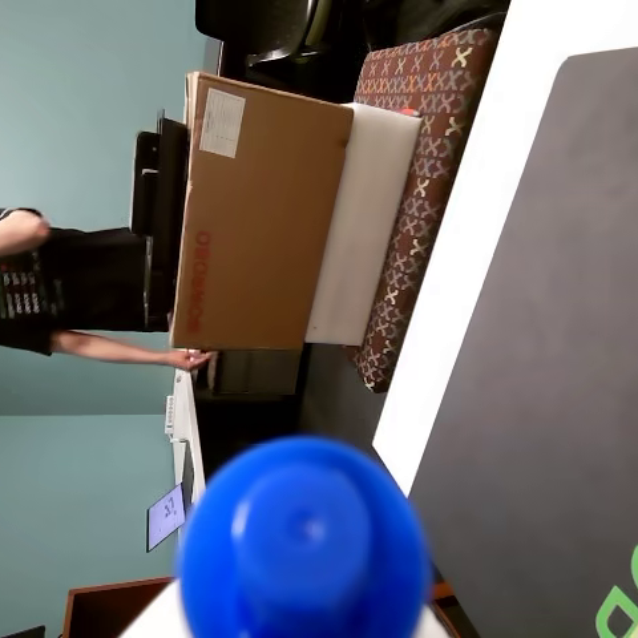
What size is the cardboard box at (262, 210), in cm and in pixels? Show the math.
Actual size ≈ 40.0 cm
Endpoints: (254, 349), (270, 90)
Apparent size = √((270 − 254)² + (349 − 90)²) = 259 px
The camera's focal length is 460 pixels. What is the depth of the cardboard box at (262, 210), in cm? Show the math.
Distance = focal length × actual size ÷ apparent size = 460 × 40.0 ÷ 259 = 71.0 cm
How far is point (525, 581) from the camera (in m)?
0.31
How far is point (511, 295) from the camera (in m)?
0.34
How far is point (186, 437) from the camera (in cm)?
220.3
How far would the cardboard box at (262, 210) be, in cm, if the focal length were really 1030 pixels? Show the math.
Distance = focal length × actual size ÷ apparent size = 1030 × 40.0 ÷ 259 = 159.1 cm
